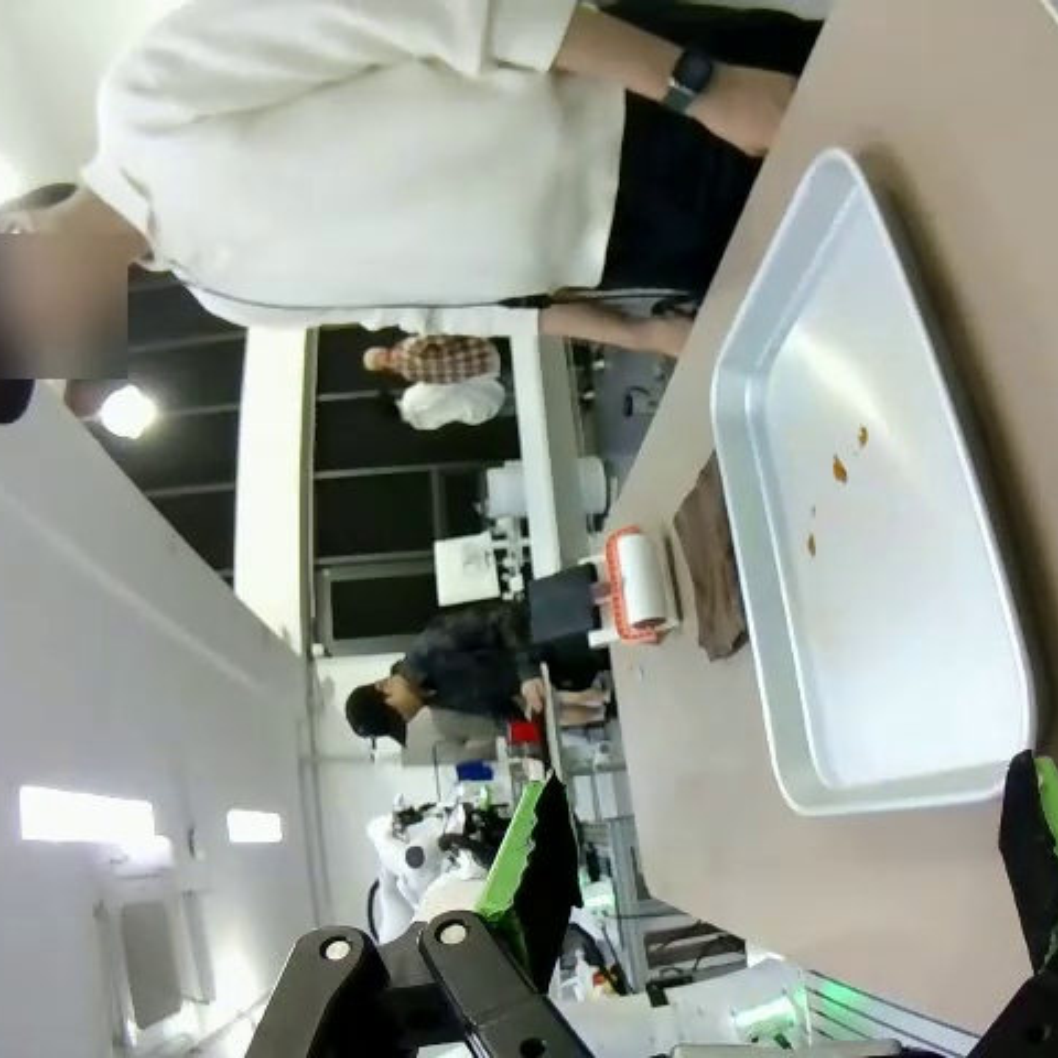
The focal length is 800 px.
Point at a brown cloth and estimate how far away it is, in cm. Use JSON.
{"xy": [699, 523], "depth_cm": 76.4}
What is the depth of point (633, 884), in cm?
238.9
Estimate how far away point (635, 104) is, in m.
0.693
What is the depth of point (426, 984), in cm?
8.6
